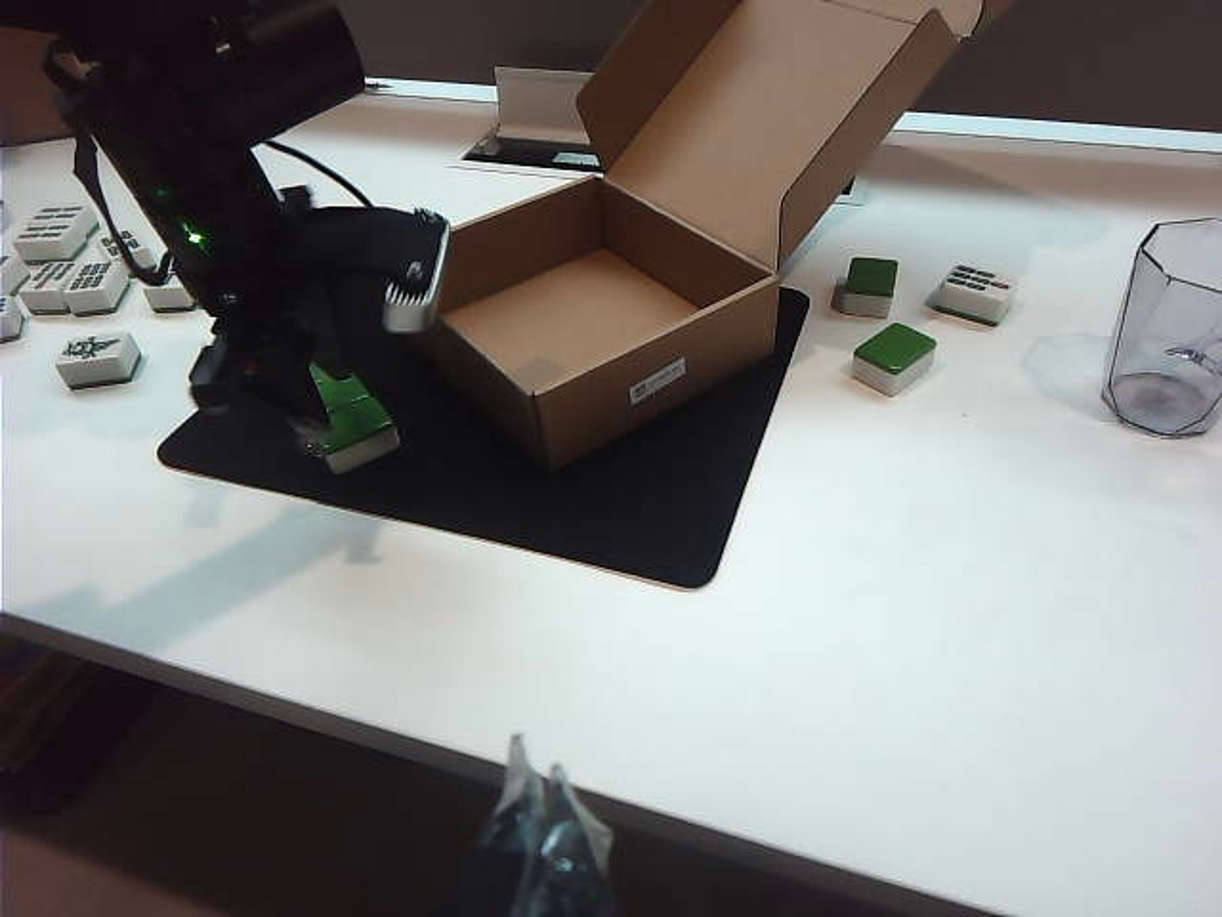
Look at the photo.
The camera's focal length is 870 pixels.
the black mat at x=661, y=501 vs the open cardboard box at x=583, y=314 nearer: The black mat
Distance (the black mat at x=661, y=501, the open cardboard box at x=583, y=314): 7.8 inches
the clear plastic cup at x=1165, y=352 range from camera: 18.6 inches
